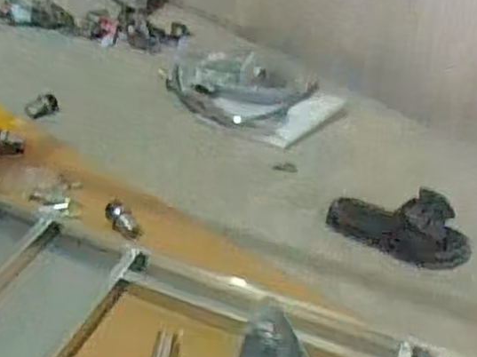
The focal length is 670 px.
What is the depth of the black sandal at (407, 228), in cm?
111.1
